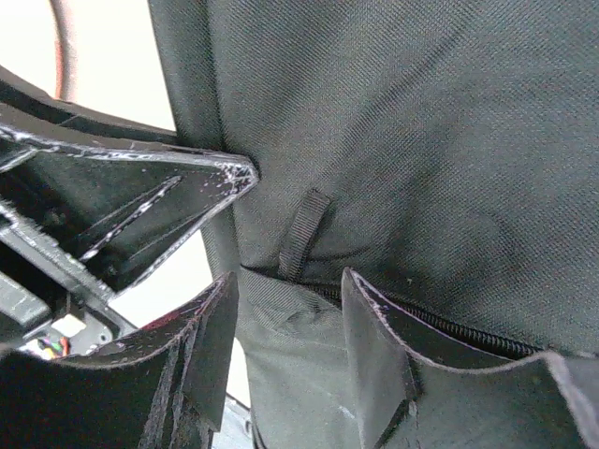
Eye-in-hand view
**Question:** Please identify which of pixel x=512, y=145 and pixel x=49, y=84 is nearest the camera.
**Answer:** pixel x=512, y=145

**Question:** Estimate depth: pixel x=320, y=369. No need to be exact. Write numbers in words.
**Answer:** twenty-three centimetres

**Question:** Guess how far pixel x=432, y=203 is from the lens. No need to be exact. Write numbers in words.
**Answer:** fifteen centimetres

